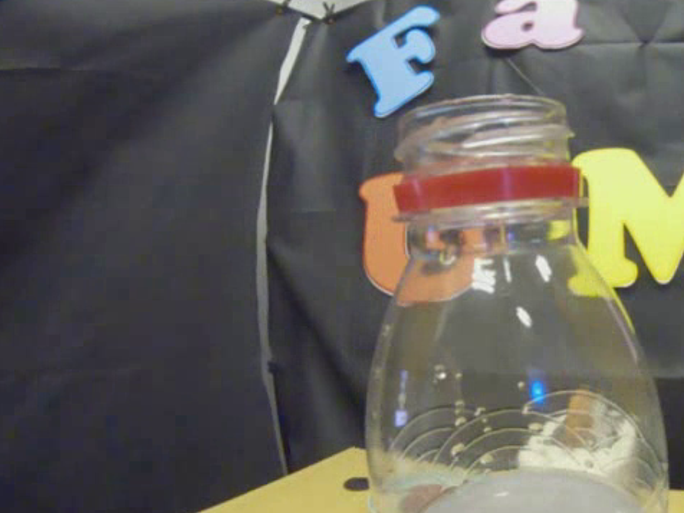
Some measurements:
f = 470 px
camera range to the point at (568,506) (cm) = 6.7
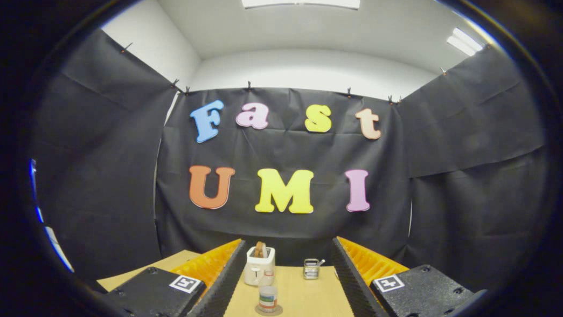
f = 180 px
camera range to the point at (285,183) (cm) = 105.5
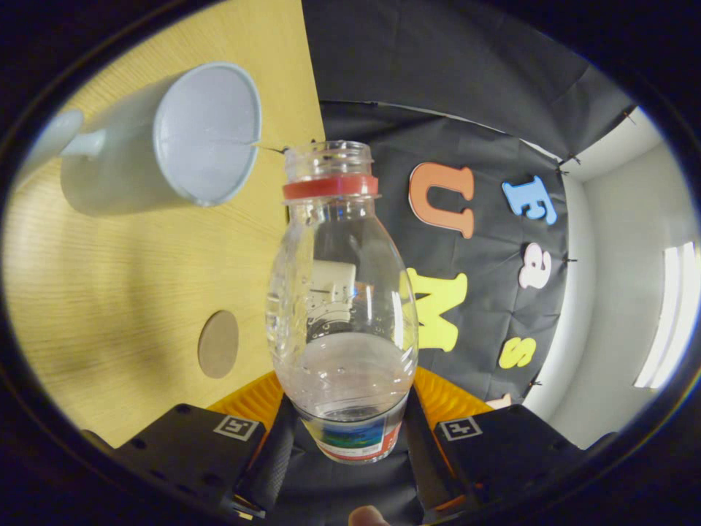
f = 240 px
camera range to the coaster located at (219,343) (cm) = 32.8
